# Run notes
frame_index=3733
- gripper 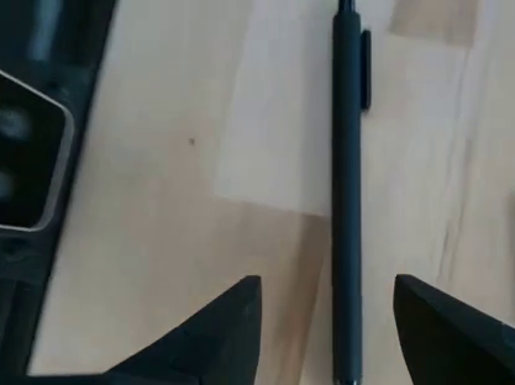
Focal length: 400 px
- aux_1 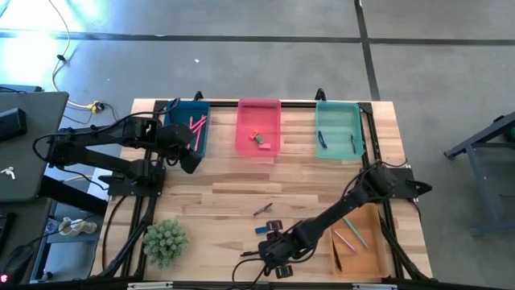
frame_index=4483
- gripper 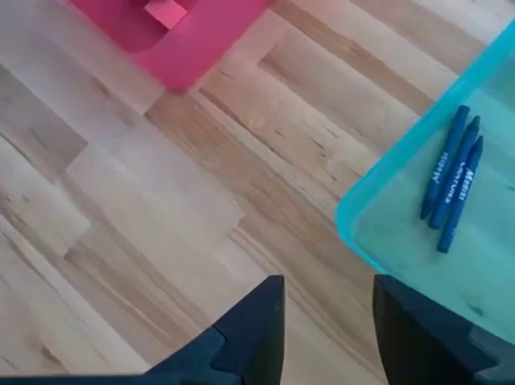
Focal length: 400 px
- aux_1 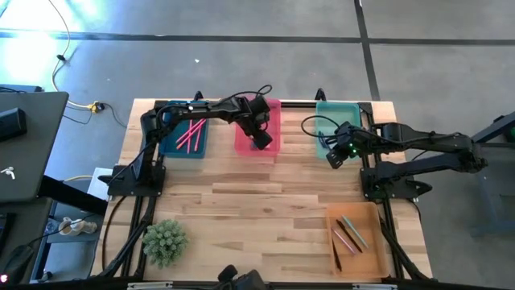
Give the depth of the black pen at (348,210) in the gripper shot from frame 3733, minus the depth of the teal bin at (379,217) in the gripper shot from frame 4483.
-156 millimetres
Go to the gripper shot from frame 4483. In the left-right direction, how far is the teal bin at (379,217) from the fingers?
right 50 millimetres
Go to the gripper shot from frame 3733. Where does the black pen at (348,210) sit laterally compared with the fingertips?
right 7 millimetres
